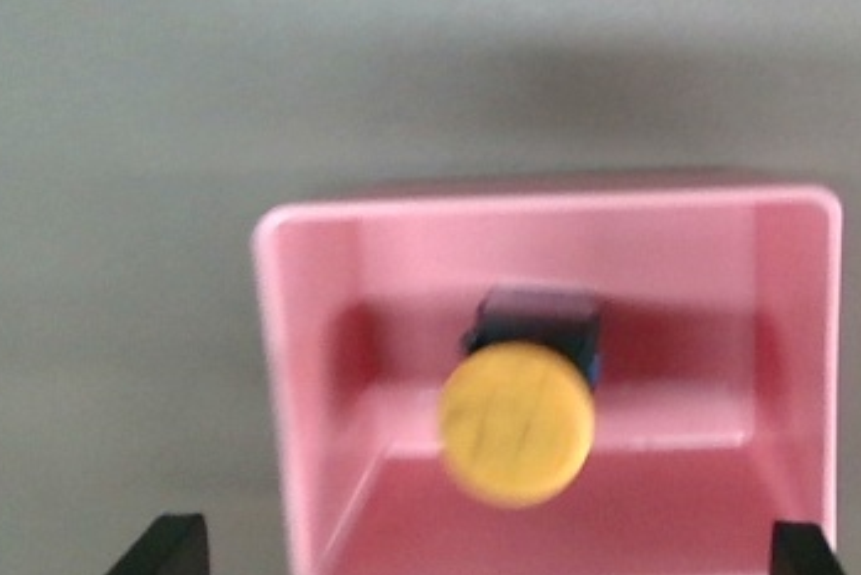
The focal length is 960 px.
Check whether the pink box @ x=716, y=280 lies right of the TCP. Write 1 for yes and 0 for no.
1

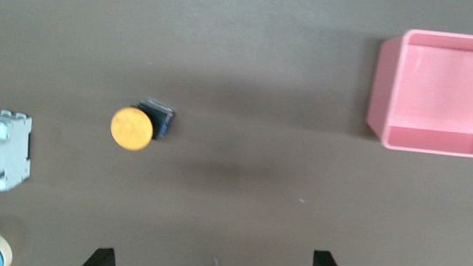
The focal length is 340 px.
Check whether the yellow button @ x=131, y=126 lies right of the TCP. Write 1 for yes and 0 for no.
0

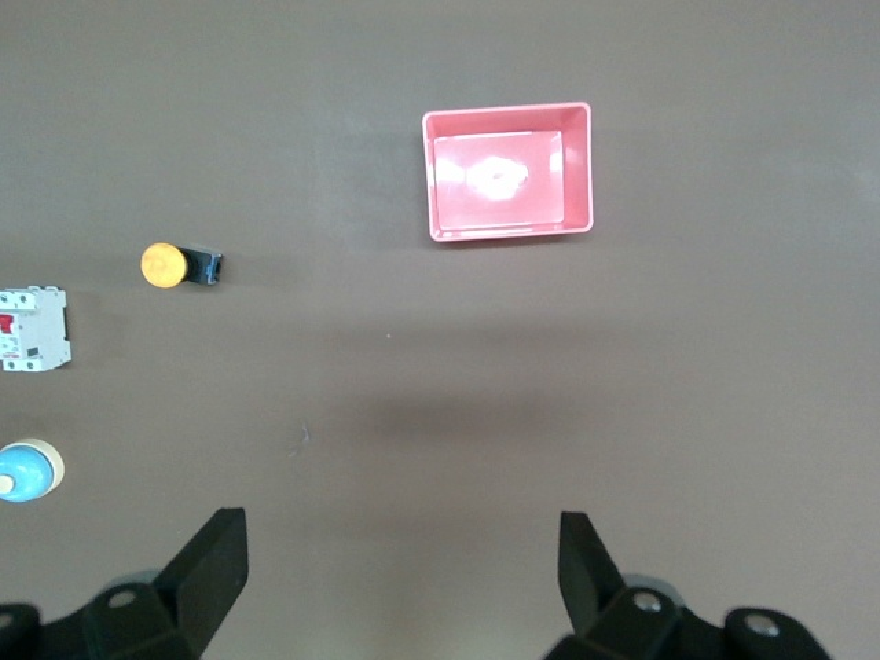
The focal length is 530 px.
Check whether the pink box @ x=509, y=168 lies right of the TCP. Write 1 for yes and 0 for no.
1

